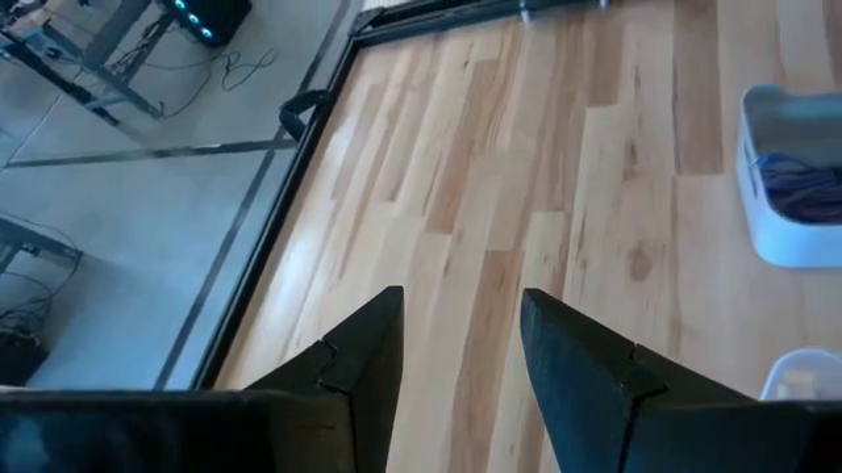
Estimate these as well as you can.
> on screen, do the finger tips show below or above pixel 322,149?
Below
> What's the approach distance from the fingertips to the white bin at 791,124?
28.3 cm
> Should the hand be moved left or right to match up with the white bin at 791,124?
Right
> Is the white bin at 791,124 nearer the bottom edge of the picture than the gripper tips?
No
